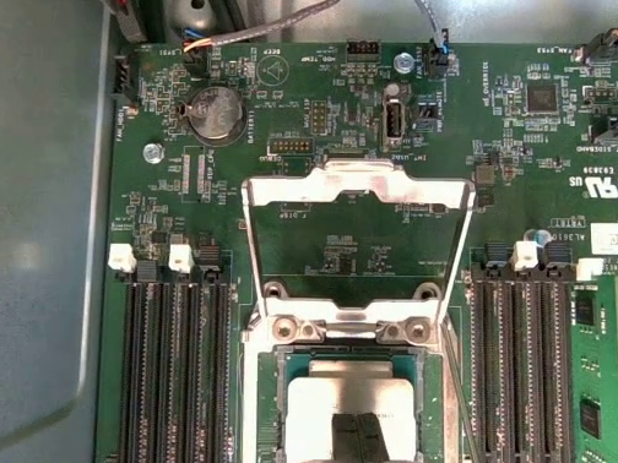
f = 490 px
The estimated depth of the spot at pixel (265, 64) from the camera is 18.9 cm.
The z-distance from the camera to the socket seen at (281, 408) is 17.1 cm.
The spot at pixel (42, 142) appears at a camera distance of 14.9 cm.
